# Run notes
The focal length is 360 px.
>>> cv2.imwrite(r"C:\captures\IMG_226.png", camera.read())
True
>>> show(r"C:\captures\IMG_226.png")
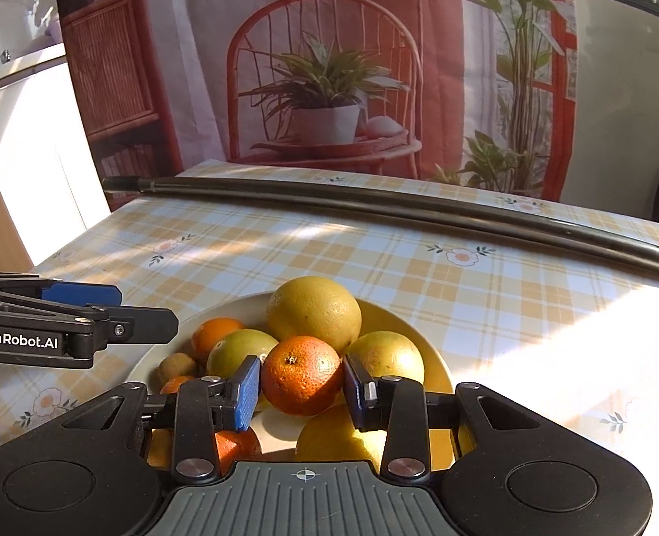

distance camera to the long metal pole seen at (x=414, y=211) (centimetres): 37.5
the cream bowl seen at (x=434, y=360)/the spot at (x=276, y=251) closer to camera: cream bowl seen at (x=434, y=360)
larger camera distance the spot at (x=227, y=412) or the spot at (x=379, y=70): spot at (x=379, y=70)
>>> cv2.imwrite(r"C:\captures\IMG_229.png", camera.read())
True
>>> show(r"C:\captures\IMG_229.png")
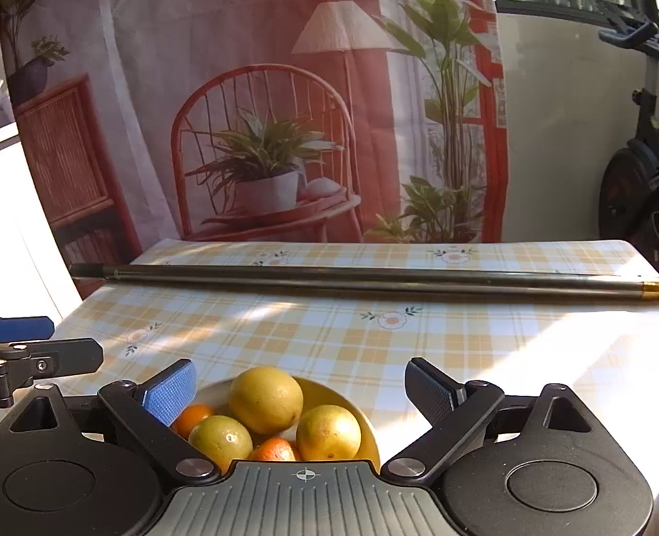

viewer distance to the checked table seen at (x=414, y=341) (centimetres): 35.6
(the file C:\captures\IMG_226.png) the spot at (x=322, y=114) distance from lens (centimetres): 69.9
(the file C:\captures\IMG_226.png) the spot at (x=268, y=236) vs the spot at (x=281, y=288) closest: spot at (x=281, y=288)
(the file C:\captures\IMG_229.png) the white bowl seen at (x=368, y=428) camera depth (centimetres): 24.0
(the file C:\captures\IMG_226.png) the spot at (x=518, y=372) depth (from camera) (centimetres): 21.2
